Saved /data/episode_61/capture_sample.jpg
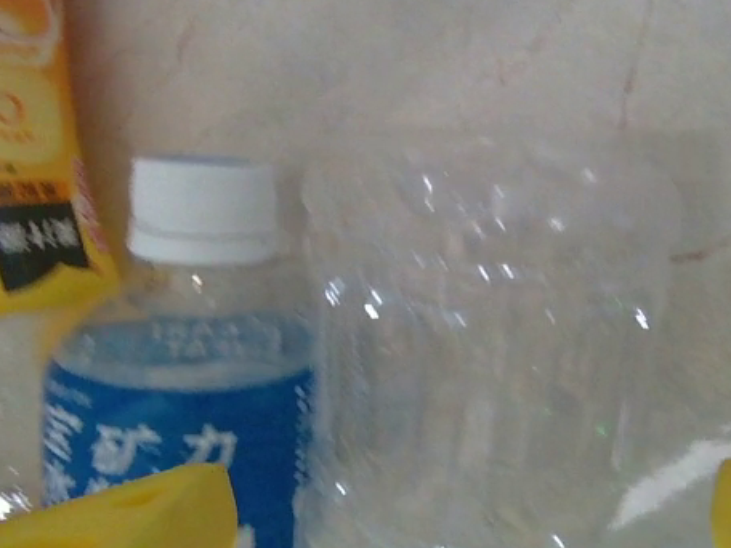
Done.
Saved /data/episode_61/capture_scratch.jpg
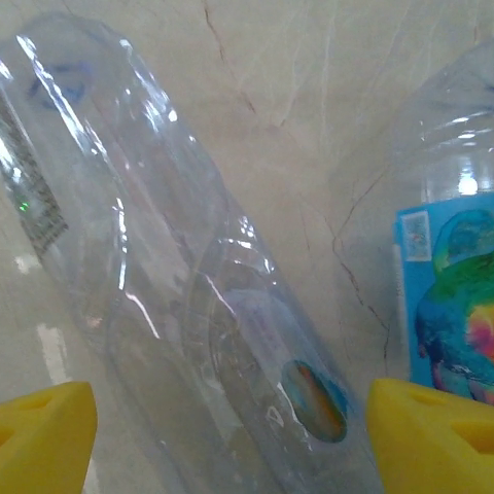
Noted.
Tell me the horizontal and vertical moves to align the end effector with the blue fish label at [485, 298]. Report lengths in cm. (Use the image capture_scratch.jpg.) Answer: Just 5.1 centimeters right and 2.8 centimeters up.
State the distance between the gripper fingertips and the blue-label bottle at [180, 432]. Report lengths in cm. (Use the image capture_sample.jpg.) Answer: approx 6.0 centimeters
